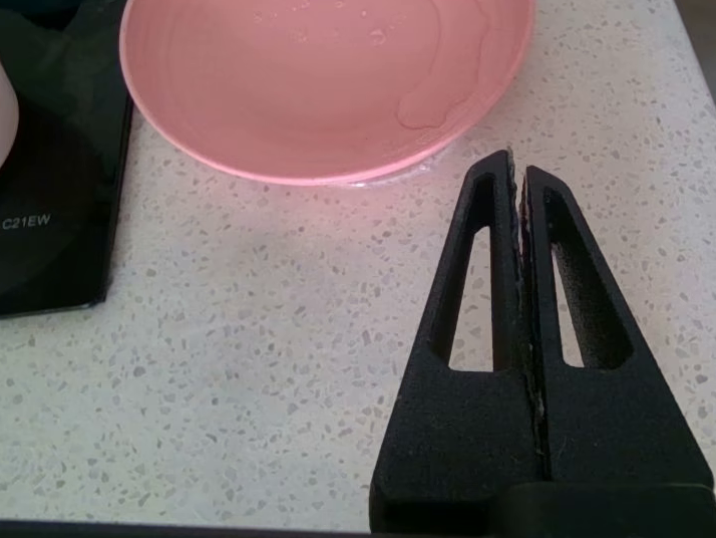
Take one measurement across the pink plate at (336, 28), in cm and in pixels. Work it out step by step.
Real span ≈ 20.0 cm
Edges: (122, 28), (531, 28)
Span in the image = 531 − 122 = 409 px
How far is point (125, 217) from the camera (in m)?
0.305
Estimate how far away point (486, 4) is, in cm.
34.5
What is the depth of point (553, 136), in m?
0.315
